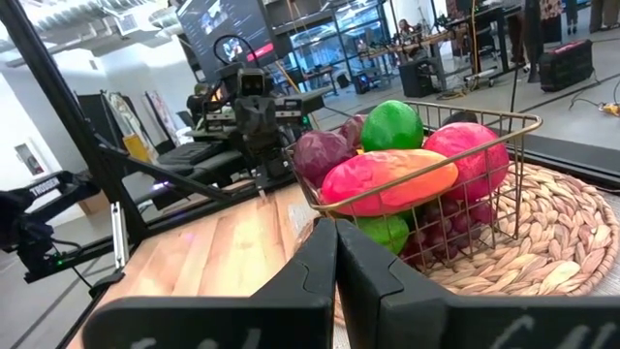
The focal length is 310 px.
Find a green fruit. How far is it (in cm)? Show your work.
Location: (392, 131)
Endpoints: (364, 126), (423, 124)
Size in pixels = √((423 - 364)² + (126 - 124)²) = 59 px
True size ≈ 6.3 cm
Depth = focal length · true size / size in pixels = 310 · 6.3 / 59 = 33.1 cm
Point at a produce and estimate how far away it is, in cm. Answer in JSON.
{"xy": [375, 168], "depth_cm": 27.1}
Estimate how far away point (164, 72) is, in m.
5.338
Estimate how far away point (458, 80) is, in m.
4.362
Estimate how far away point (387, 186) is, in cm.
25.9
